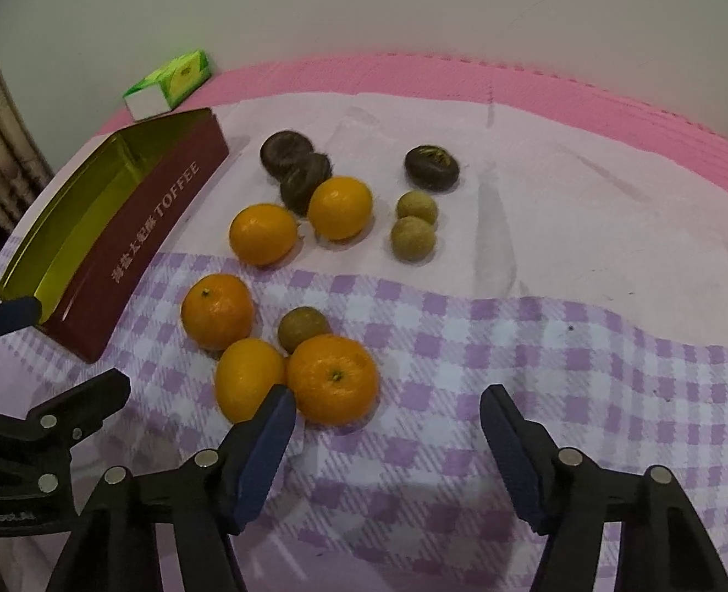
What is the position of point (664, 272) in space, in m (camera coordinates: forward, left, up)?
(0.167, -0.208, 0.018)

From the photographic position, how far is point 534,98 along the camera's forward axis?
304mm

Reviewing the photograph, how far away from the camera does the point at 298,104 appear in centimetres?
32.8

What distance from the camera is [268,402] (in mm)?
101

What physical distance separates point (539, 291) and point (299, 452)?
0.146 metres

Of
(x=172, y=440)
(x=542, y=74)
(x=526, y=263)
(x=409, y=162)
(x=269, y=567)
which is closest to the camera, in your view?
(x=269, y=567)

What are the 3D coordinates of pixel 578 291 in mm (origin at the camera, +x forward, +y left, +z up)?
(163, -120, 3)

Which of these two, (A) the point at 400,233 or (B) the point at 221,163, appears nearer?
(A) the point at 400,233

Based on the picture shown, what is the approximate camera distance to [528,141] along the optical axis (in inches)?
9.94

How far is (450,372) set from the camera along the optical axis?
0.153 meters

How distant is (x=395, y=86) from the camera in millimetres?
332

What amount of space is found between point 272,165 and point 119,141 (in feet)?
0.832

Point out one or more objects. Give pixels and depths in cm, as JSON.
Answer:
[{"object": "open gold-lined toffee tin", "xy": [143, 236], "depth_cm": 21.0}]

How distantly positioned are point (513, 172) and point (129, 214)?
28.3 cm

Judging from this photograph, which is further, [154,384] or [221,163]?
[221,163]

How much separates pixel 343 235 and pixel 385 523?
152mm

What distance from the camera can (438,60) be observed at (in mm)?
370

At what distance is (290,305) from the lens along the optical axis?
18.4 centimetres
